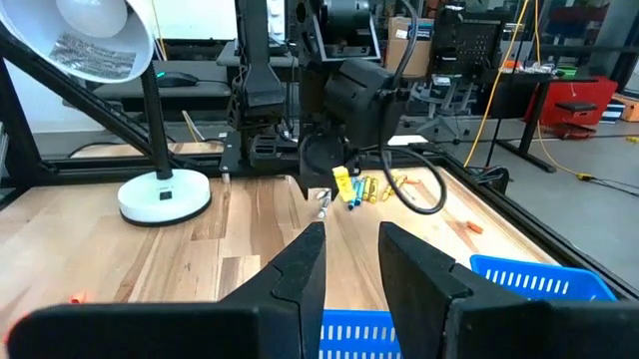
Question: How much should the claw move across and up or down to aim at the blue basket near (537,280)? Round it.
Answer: 19 centimeters right and 14 centimeters down, then it's aligned.

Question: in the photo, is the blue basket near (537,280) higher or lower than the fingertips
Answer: In the photo, the blue basket near (537,280) appears lower than the fingertips.

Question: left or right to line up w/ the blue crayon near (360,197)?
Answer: Hmm, right.

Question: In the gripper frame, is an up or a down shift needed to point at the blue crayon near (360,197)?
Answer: To aim directly at the blue crayon near (360,197), the end effector must shift, in its own frame, down.

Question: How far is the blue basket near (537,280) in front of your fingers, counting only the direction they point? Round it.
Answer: Estimated 15 centimeters.

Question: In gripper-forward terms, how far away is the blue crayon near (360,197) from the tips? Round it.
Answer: Approx. 38 centimeters.

